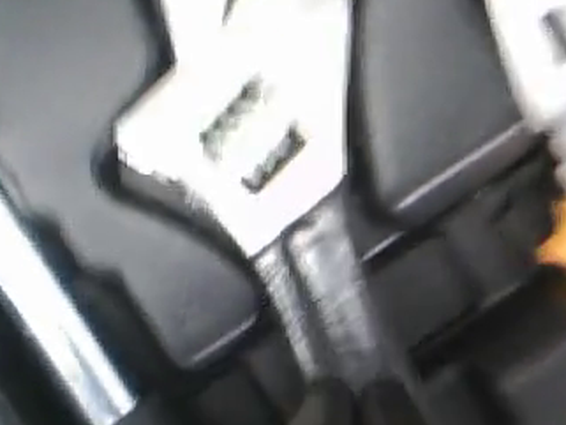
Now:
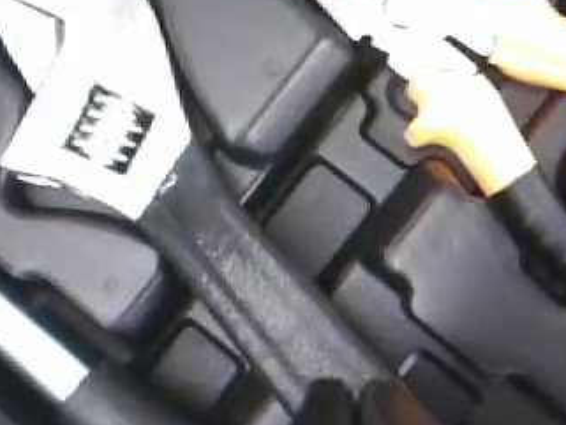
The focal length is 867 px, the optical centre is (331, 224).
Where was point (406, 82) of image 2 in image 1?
out of view
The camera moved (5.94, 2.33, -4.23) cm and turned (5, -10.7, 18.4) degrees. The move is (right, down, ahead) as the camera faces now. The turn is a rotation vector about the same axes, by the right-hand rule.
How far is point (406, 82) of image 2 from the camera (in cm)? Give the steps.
In image 1: out of view, so can't triangulate
Depth by eye: about 20.7 cm
